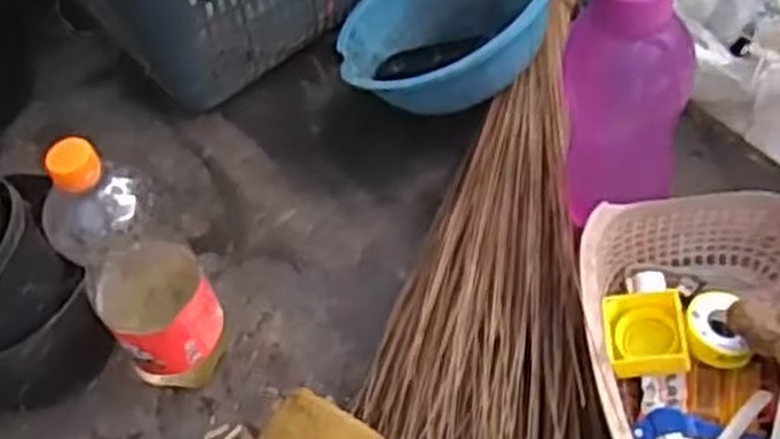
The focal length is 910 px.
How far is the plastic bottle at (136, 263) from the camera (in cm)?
66.8
